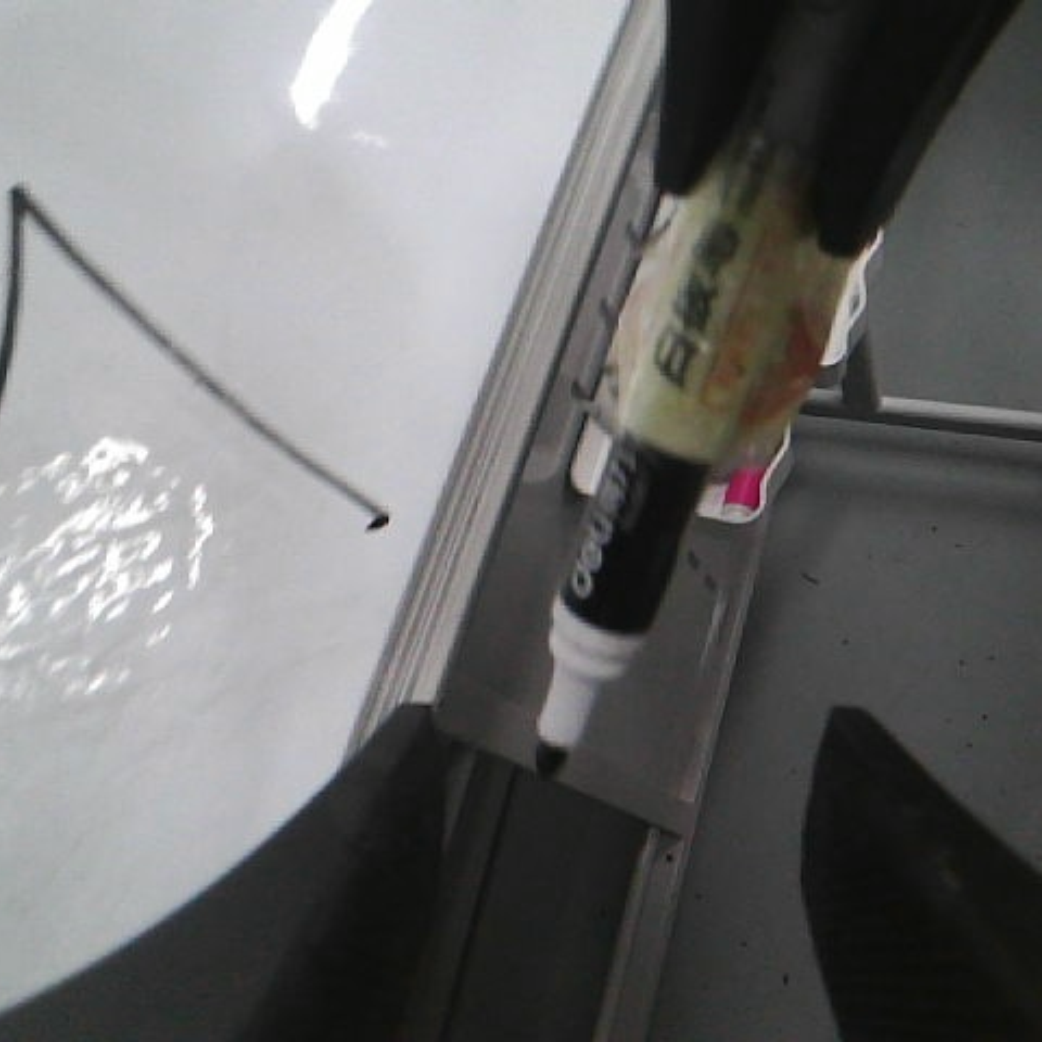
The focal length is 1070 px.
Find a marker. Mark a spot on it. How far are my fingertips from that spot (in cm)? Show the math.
Where the fingertips would meet: at (622, 782), depth ≈ 11.6 cm
Marker: at (723, 326), depth ≈ 13.4 cm
Forward = object depth - fingertip depth = 13.4 - 11.6 = 1.8 cm
Right of the fingertips ≈ 1.3 cm
Down from the fingertips ≈ -5.2 cm
Distance = √(forward² + right² + down²) = √(1.8² + 1.3² + (-5.2)²) = 5.7 cm
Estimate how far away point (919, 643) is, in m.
1.068
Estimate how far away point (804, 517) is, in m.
1.159
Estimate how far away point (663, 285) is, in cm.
13.9
